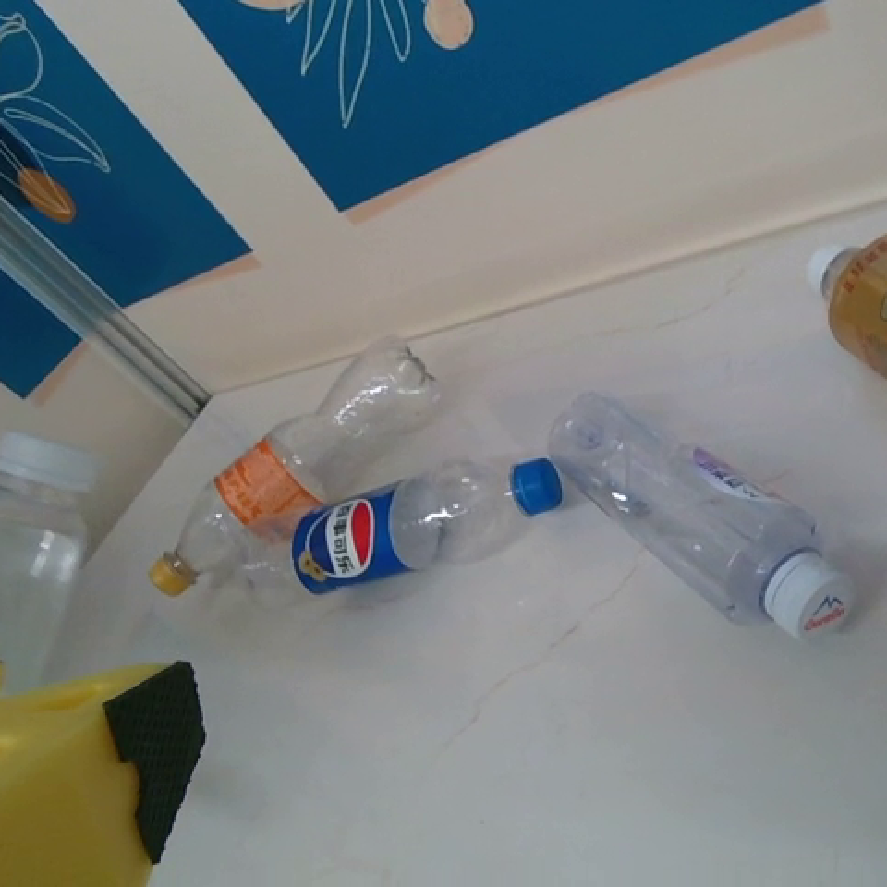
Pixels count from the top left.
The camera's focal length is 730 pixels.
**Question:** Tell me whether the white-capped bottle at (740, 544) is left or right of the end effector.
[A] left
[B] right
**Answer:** [B]

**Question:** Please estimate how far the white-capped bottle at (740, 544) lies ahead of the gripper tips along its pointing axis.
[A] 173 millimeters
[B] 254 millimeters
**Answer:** [A]

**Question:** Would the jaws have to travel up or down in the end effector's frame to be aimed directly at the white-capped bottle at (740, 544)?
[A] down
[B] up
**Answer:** [A]

